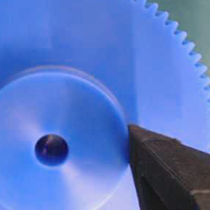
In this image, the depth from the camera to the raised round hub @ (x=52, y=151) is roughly 6 inches.
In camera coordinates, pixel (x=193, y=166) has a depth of 5 inches.
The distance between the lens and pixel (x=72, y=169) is 6 inches.
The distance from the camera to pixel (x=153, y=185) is 5 inches.
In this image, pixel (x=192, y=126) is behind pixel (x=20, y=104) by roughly 1 inch.
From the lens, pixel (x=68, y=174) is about 6 inches away.
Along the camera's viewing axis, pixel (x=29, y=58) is 6 inches out.
